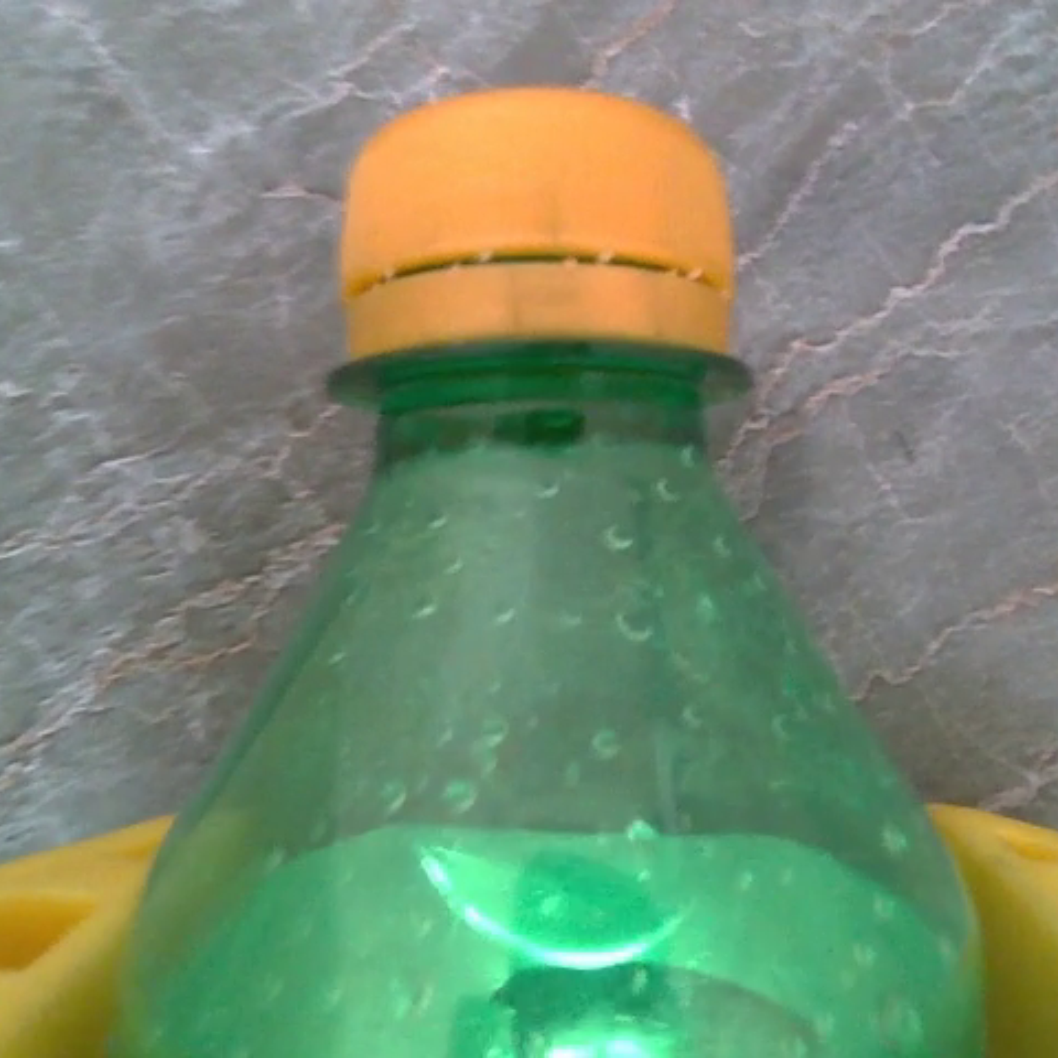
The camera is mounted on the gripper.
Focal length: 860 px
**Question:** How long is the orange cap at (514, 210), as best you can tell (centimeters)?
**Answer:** Estimated 3.4 centimeters.

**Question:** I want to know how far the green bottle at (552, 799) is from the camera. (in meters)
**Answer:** Looks like 0.057 meters.

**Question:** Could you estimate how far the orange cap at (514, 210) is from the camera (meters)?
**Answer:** Somewhere near 0.067 meters.

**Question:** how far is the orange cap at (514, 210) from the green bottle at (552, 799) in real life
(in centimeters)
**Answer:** Close to 4.4 centimeters.

